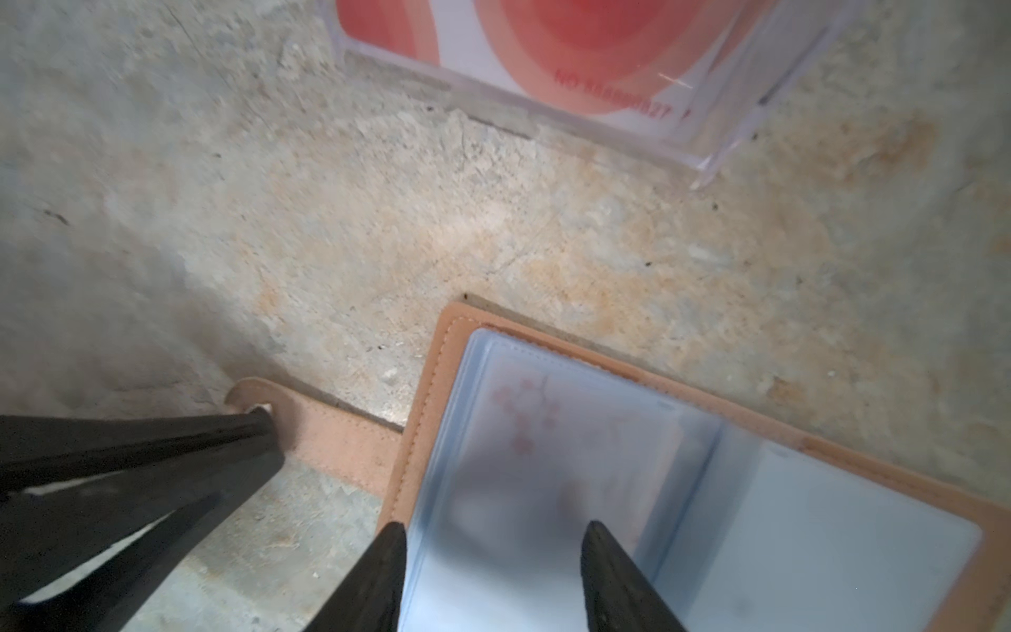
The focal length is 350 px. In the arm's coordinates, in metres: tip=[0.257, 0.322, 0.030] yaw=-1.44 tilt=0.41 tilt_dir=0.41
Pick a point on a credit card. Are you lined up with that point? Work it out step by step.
Credit card: at (526, 427)
Where the gripper would land: (497, 510)
Gap right in the picture ≈ 0.008 m
Gap up in the picture ≈ 0.024 m
Picture right, in the arm's axes = (cos(yaw), sin(yaw)) = (cos(-1.44), sin(-1.44)) = (0.130, -0.991)
Picture up, in the arm's axes = (-sin(yaw), cos(yaw)) = (0.991, 0.130)
Move = gap right × picture right + gap up × picture up = 0.008 × (0.130, -0.991) + 0.024 × (0.991, 0.130) = (0.025, -0.005) m
Target = tip + move = (0.257, 0.322) + (0.025, -0.005) = (0.282, 0.317) m
Distance to move = √(0.025² + (-0.005)²) = 0.025 m
Lined up (within 0.02 m)? 0.025 ≥ 0.02, so no
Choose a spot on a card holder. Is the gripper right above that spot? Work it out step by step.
Card holder: at (821, 520)
Where the gripper would land: (497, 510)
Gap right in the picture ≈ 0.090 m
Gap up in the picture ≈ 0.004 m
Picture right, in the arm's axes = (cos(yaw), sin(yaw)) = (cos(-1.44), sin(-1.44)) = (0.130, -0.991)
Picture up, in the arm's axes = (-sin(yaw), cos(yaw)) = (0.991, 0.130)
Move = gap right × picture right + gap up × picture up = 0.090 × (0.130, -0.991) + 0.004 × (0.991, 0.130) = (0.016, -0.089) m
Target = tip + move = (0.257, 0.322) + (0.016, -0.089) = (0.273, 0.233) m
Distance to move = √(0.016² + (-0.089)²) = 0.090 m
Lined up (within 0.02 m)? 0.090 ≥ 0.02, so no
